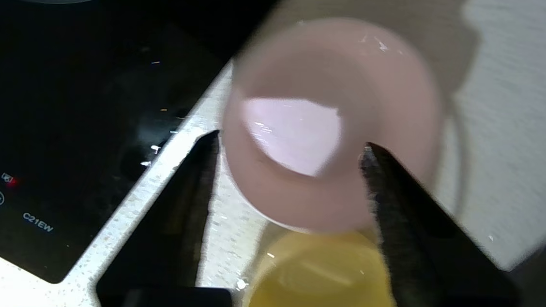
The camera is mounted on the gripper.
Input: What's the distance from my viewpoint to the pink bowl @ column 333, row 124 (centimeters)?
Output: About 22.2 cm.
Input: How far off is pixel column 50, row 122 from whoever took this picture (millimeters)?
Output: About 198 mm.
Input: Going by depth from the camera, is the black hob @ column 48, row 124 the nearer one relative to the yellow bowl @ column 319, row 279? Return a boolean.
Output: True
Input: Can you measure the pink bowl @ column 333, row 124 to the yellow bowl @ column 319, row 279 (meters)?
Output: About 0.131 m.
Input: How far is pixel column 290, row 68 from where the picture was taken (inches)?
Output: About 8.2 in.
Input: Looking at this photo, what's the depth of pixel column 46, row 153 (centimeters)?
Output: About 20.4 cm.
